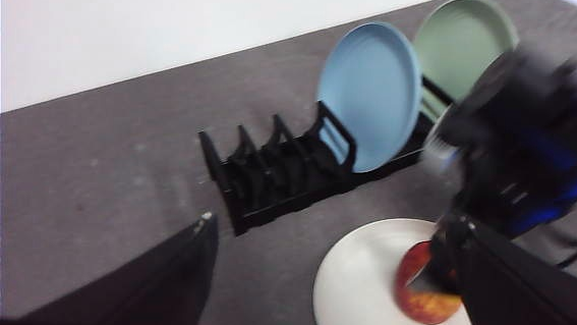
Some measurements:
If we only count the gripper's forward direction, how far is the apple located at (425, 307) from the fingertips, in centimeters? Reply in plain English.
The approach depth from the fingertips to the apple located at (425, 307) is about 24.8 cm.
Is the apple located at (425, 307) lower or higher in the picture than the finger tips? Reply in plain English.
The apple located at (425, 307) is lower in the picture.
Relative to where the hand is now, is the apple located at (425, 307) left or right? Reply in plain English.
To bring the tool in line with the apple located at (425, 307), nudge it right.
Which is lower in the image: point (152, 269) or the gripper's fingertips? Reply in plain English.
In the image, point (152, 269) appears lower than the gripper's fingertips.
